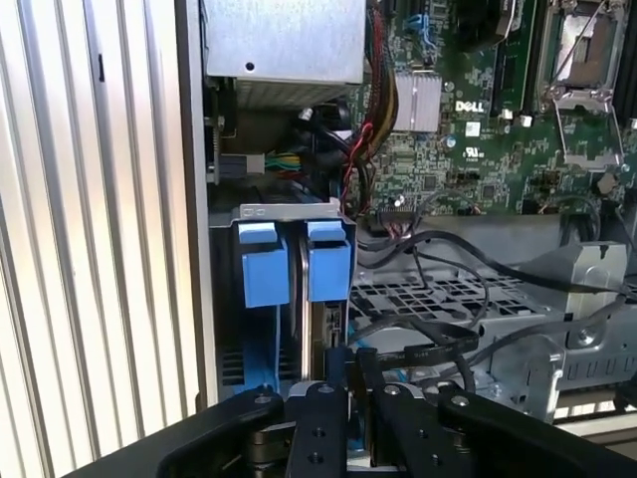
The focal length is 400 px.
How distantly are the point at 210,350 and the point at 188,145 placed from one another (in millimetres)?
87

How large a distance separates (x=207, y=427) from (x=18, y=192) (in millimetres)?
279

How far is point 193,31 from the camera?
138mm

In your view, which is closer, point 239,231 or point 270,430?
point 270,430

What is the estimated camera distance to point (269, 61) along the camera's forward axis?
0.498ft

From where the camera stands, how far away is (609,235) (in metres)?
0.39

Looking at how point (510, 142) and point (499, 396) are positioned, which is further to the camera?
point (510, 142)

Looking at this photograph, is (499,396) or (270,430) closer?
(270,430)

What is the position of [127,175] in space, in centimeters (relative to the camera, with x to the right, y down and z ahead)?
(-14.4, -5.2, 29.6)

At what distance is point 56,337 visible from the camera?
30.9 centimetres

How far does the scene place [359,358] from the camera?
0.14 metres

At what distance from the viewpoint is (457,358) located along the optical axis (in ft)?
0.60

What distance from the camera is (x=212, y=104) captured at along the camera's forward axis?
17.3 cm

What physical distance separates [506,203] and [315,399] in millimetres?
323

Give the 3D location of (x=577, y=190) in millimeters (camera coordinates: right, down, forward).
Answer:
(250, -52, 376)

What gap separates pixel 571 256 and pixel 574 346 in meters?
0.07

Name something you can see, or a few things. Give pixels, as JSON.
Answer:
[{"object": "perforated metal cage", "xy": [447, 315]}]

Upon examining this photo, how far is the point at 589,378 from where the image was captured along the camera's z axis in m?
0.32
